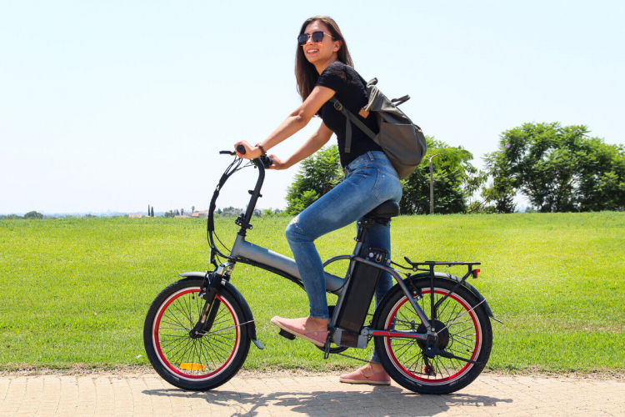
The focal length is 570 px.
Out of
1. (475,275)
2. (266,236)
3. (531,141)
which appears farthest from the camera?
(531,141)

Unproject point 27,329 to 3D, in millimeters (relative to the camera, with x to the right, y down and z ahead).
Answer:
(-3037, 1281, 6039)

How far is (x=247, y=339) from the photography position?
12.1 feet

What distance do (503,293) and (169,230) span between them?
424 inches

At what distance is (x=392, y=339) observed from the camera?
3771 millimetres

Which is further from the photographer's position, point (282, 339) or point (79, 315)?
point (79, 315)

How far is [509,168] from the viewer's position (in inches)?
1734

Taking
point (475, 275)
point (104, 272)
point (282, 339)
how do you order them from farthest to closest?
point (104, 272) → point (282, 339) → point (475, 275)

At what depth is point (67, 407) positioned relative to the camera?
335 cm

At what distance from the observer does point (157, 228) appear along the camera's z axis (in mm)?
16906

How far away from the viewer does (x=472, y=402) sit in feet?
11.5

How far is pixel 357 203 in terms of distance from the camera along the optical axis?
11.3 ft

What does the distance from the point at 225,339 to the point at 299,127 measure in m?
1.50

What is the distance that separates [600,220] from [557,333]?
15188mm

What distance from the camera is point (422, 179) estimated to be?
39.1 m

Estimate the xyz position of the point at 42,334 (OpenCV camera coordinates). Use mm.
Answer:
(-2714, 1271, 5715)

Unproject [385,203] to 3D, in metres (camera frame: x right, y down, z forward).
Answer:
(0.46, -0.03, 3.58)

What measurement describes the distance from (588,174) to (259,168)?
41185mm

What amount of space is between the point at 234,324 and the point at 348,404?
35.6 inches

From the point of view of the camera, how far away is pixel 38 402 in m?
3.43

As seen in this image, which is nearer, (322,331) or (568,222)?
(322,331)

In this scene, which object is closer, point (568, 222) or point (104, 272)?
point (104, 272)

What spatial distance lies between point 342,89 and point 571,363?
2790 millimetres
